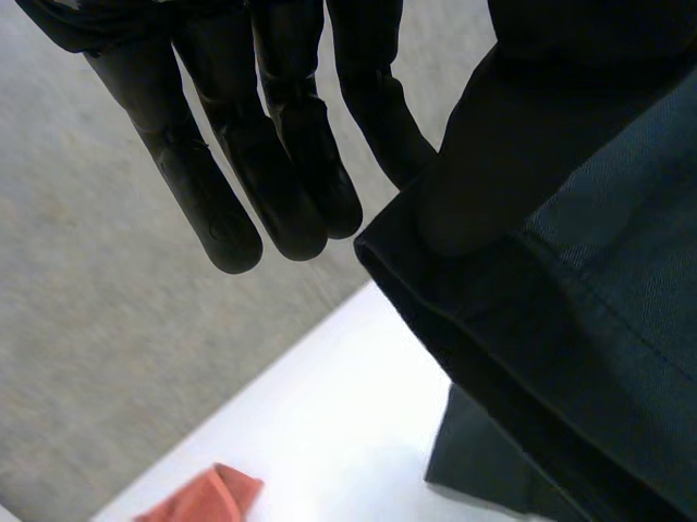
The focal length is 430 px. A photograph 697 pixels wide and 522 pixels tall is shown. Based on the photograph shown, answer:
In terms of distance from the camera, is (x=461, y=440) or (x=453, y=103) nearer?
(x=461, y=440)

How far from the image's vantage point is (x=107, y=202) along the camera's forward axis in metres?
0.64

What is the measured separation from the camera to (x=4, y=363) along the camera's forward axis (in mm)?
608

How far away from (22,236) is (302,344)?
452 millimetres

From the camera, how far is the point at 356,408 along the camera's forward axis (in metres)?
0.50

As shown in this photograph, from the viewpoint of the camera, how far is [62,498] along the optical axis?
2.136 feet

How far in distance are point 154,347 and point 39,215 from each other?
0.25 meters

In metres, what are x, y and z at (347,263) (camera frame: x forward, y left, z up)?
(0.809, 0.003, 0.002)

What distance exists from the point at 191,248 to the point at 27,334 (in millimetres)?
259

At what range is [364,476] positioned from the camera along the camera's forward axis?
40.3 cm

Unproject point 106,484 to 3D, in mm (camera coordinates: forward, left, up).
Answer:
(674, 387, -350)

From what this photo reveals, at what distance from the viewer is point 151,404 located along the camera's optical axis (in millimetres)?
691

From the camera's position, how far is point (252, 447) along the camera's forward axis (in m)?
0.56

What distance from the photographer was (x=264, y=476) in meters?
0.49

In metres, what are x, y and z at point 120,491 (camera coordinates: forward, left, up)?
(0.682, 0.369, -0.365)

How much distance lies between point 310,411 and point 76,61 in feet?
1.97

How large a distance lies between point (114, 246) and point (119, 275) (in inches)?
1.80

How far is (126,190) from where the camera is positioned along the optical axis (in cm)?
65.2

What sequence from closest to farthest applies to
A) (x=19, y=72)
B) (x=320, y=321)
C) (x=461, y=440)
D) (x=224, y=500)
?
(x=461, y=440)
(x=224, y=500)
(x=19, y=72)
(x=320, y=321)

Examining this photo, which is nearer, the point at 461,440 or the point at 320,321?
the point at 461,440

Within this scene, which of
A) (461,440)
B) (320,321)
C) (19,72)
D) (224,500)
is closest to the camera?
(461,440)

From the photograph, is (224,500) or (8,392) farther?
(8,392)

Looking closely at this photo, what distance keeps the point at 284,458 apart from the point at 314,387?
120mm
